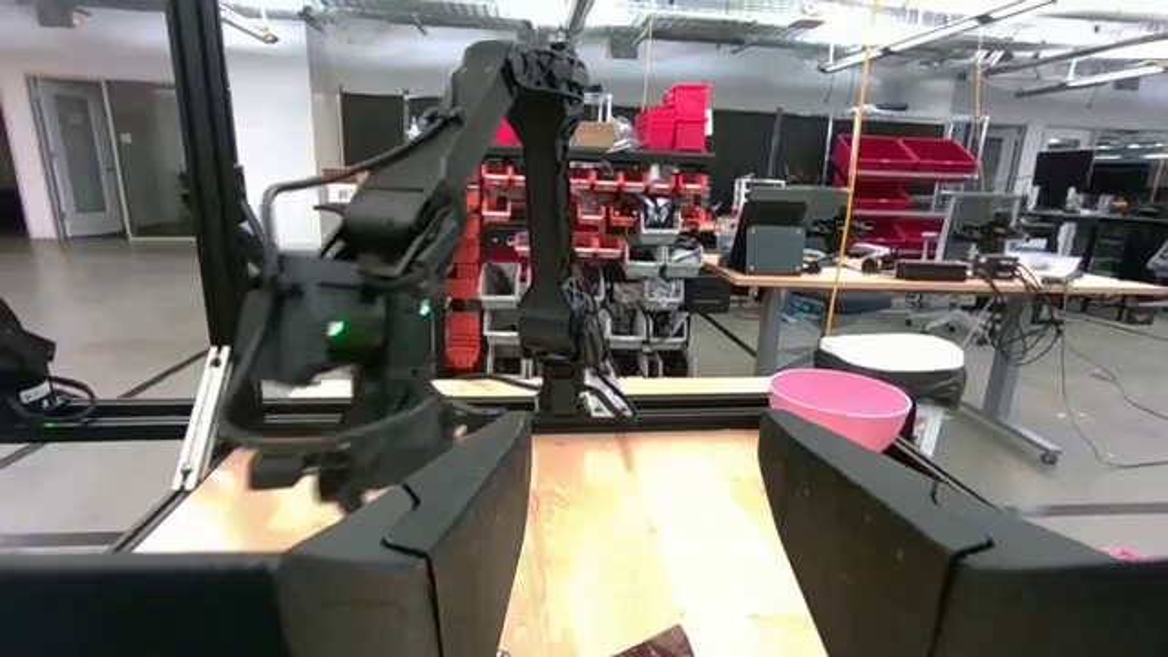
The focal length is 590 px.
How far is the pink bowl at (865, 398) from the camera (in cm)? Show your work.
Physical size: about 14.7 cm
Opposite edges: (777, 374), (902, 426)
Apparent size = sqrt((902 - 777)^2 + (426 - 374)^2) = 135 px
Depth = focal length * physical size / apparent size = 590 * 14.7 / 135 = 64.2 cm
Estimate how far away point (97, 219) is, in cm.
526.3
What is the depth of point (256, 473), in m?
0.372
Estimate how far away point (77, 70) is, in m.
4.901
